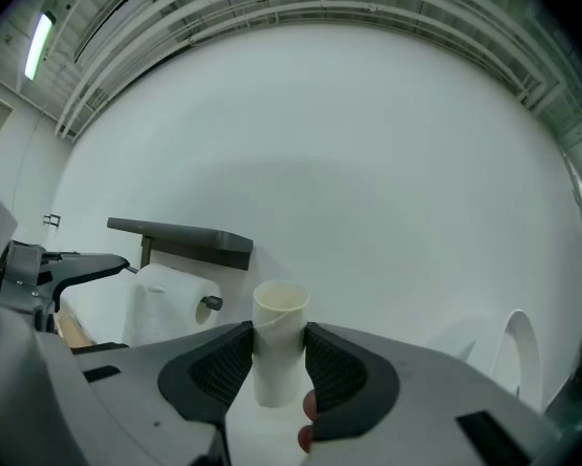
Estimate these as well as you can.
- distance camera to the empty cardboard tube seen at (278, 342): 9.0 cm
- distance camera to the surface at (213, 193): 29.1 cm
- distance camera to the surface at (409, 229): 23.6 cm
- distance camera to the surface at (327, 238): 24.6 cm
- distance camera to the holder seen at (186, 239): 16.2 cm
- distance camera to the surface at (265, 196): 27.3 cm
